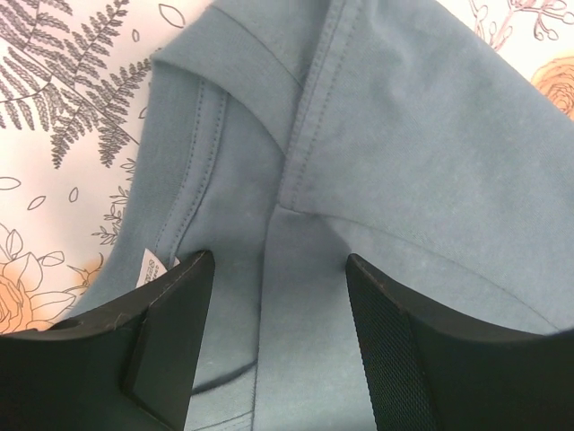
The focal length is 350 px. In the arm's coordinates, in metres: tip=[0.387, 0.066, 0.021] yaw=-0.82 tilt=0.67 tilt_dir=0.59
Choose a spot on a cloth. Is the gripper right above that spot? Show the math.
Cloth: pixel (343, 127)
Spot straight below the gripper: (275, 257)
Offset right in the picture ≈ 0.027 m
Offset up in the picture ≈ 0.055 m
Picture right, in the arm's axes = (cos(yaw), sin(yaw)) = (cos(-0.82), sin(-0.82)) = (0.682, -0.731)
Picture up, in the arm's axes = (-sin(yaw), cos(yaw)) = (0.731, 0.682)
Move = offset right × picture right + offset up × picture up = 0.027 × (0.682, -0.731) + 0.055 × (0.731, 0.682) = (0.059, 0.018) m
Target = tip + move = (0.387, 0.066) + (0.059, 0.018) = (0.446, 0.084) m
Distance to move = √(0.059² + 0.018²) = 0.062 m
Lined up (within 0.02 m)? 0.062 ≥ 0.02, so no
